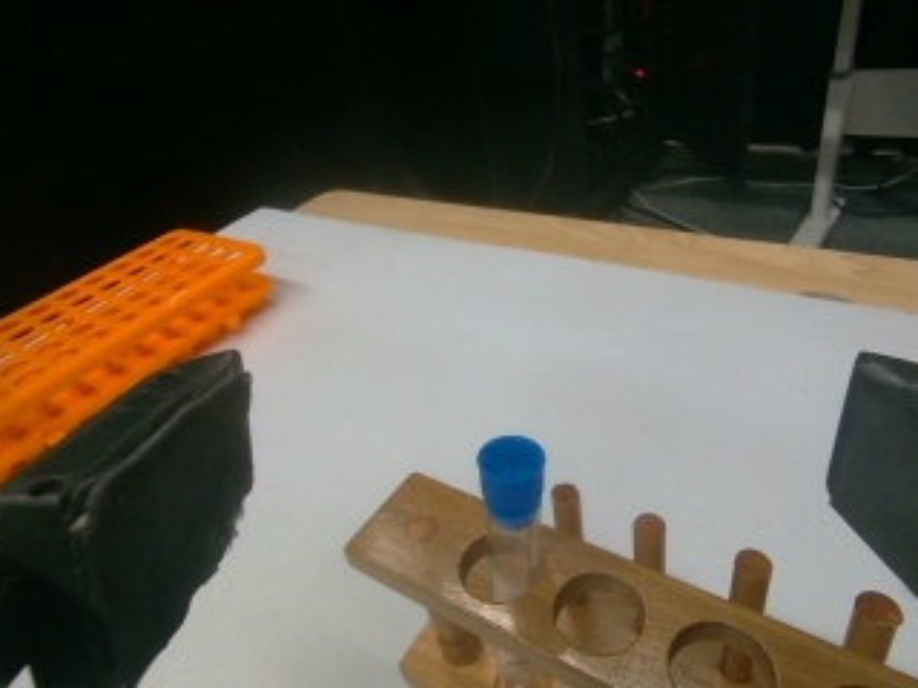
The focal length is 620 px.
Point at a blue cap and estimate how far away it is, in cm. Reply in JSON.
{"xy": [512, 454], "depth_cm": 15.0}
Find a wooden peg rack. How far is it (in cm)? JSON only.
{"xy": [609, 623], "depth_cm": 16.3}
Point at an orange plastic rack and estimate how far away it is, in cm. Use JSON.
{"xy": [38, 371], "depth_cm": 38.1}
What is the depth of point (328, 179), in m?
1.619
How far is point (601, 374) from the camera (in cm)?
35.8
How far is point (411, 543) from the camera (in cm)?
18.1
